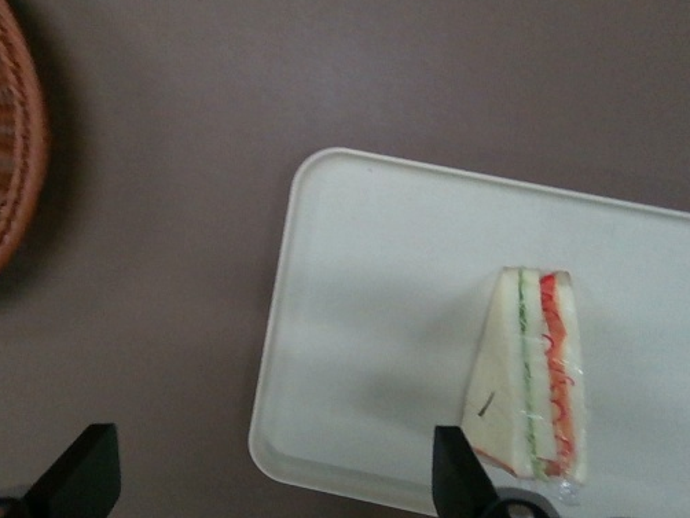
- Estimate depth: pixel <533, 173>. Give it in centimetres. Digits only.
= 38
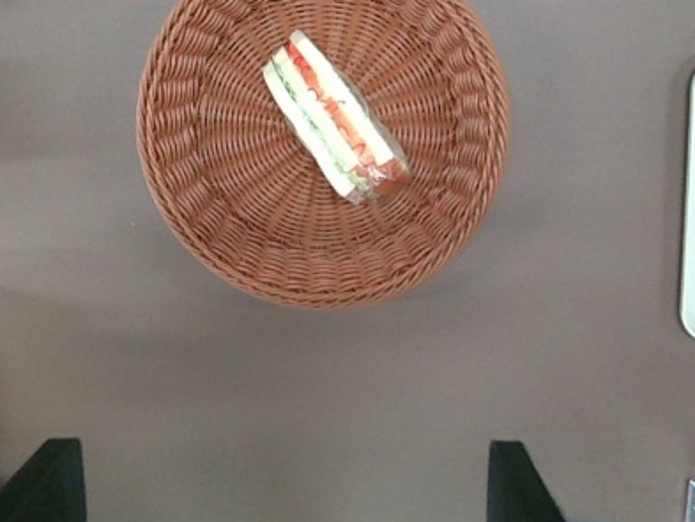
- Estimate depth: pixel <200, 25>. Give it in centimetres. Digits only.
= 53
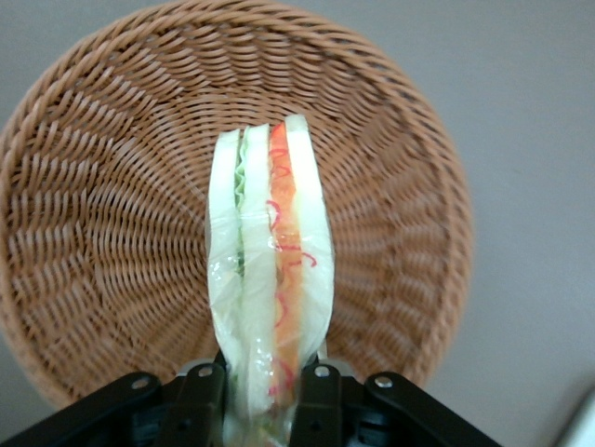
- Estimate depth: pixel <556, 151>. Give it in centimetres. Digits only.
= 27
